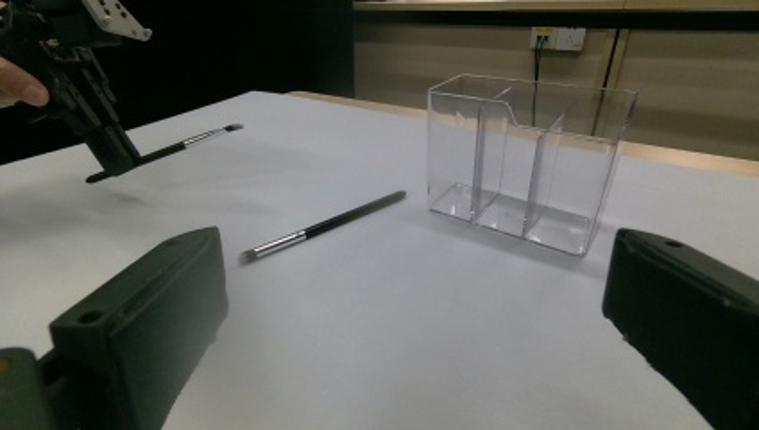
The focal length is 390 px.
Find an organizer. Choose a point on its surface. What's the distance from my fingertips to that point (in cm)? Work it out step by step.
Where the fingertips would meet: pixel (409, 236), depth ≈ 11.2 cm
Organizer: pixel (525, 135), depth ≈ 25.2 cm
Ahead = object depth - fingertip depth = 25.2 - 11.2 = 14.0 cm
Right of the fingertips ≈ 8.6 cm
Down from the fingertips ≈ -5.7 cm
Distance = √(ahead² + right² + down²) = √(14.0² + 8.6² + (-5.7)²) = 17.4 cm
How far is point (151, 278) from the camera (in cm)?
6.6
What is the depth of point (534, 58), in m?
1.39
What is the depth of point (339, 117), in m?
0.56
